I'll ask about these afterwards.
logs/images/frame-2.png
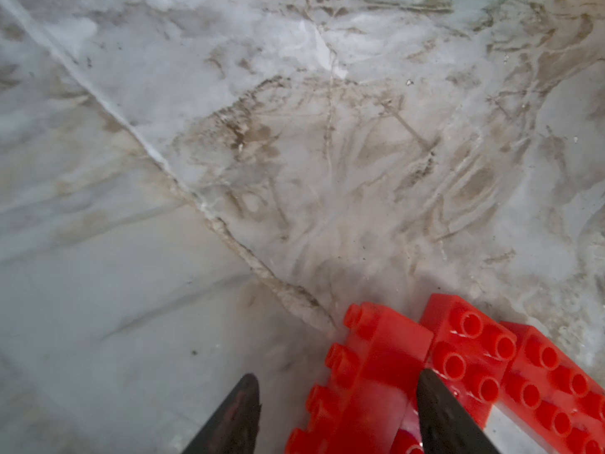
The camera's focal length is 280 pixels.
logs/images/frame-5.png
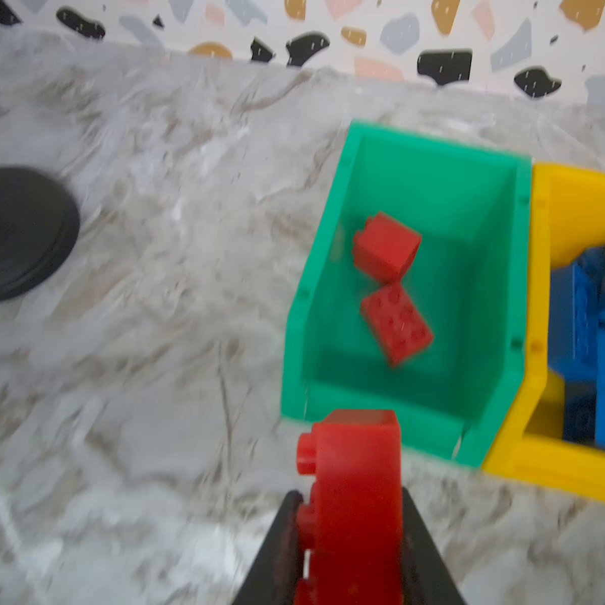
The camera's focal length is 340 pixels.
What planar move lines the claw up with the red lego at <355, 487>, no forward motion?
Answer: Right: 0.2 centimeters, then up: 2.3 centimeters
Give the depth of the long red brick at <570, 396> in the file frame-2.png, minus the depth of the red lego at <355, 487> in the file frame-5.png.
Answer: 4.0 centimeters
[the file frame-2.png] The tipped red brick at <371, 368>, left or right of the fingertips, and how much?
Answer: Right: 1.1 centimeters
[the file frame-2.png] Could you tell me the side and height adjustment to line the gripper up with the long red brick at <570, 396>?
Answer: Right: 9.6 centimeters, then down: 2.1 centimeters
